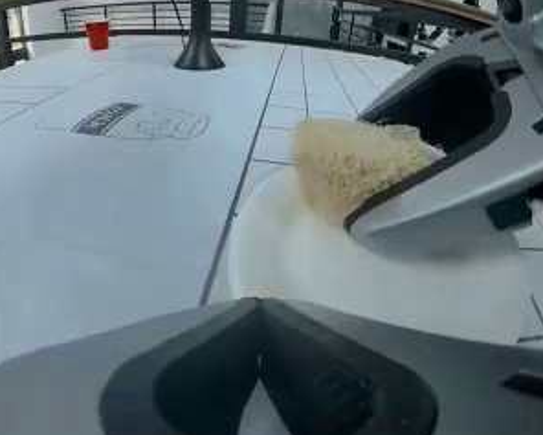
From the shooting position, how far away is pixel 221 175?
20.2 centimetres

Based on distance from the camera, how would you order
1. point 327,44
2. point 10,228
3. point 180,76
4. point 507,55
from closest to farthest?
point 507,55 < point 10,228 < point 180,76 < point 327,44

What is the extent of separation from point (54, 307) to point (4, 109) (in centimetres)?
34.1

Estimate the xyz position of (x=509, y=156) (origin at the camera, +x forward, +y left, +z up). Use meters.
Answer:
(0.076, -0.080, 0.017)

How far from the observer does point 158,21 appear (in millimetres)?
4699

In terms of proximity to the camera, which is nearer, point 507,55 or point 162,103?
point 507,55

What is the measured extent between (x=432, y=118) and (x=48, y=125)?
350 millimetres

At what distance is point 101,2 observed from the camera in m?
4.195

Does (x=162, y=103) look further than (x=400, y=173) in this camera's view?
Yes

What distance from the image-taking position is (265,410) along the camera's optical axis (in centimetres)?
11.5

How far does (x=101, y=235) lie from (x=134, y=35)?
97.3cm

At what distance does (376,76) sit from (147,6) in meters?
6.202

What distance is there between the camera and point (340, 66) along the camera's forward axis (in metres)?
0.565

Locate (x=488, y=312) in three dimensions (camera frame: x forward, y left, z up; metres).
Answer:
(0.125, -0.112, -0.053)

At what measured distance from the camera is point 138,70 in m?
0.412

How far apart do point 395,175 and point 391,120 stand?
0.207 ft

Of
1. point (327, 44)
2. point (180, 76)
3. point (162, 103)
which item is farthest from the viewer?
point (327, 44)

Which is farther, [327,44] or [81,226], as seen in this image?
[327,44]

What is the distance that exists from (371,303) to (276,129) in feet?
0.632

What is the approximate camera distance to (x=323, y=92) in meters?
0.390

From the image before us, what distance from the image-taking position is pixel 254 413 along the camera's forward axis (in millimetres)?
115

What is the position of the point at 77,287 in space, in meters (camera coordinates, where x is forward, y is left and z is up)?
(0.120, 0.093, -0.037)

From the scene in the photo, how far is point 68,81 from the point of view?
348 millimetres
